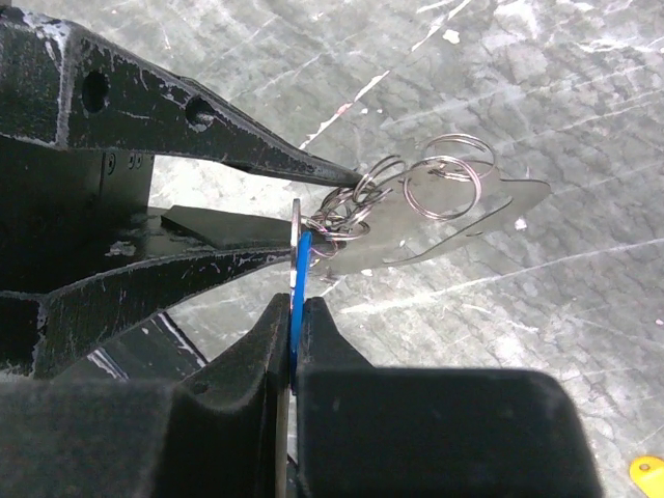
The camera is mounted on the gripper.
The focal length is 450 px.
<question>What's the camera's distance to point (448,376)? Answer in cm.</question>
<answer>Roughly 3.4 cm.</answer>
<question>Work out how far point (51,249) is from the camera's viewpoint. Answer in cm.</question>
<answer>Estimated at 10.3 cm.</answer>
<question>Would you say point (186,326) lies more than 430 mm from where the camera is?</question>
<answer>Nope</answer>
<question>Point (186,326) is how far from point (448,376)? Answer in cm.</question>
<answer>30.8 cm or so.</answer>
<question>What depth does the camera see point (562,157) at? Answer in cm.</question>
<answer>Around 25.0 cm.</answer>
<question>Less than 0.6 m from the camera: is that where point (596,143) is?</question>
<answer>Yep</answer>
